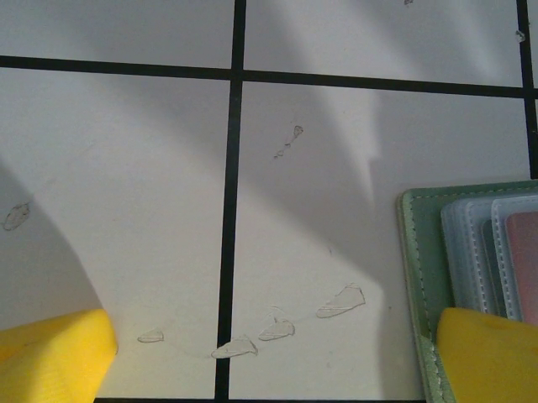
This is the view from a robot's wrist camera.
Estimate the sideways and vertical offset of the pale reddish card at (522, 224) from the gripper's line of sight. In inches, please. Move 2.7 inches right and 1.1 inches up to align with the pale reddish card.
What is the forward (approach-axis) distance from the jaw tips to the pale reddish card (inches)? About 0.4 inches.
